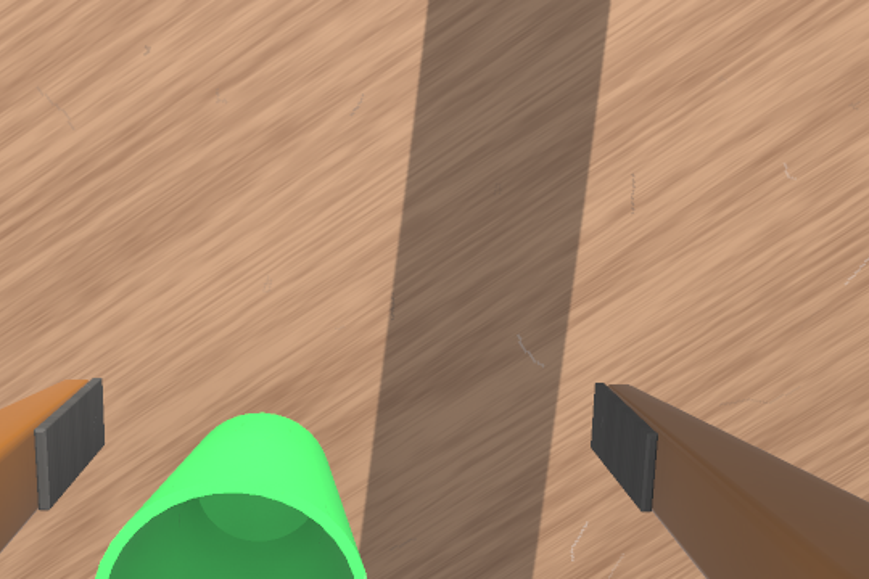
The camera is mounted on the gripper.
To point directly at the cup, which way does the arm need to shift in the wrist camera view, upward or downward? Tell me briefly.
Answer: In the picture, down.
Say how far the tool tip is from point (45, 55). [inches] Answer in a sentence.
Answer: I estimate 6.5 in.
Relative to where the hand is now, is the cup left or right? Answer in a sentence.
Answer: Pretty sure it's left.
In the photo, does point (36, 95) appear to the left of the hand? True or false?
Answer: True
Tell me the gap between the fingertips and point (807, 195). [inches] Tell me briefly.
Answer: Approximately 7.8 in.
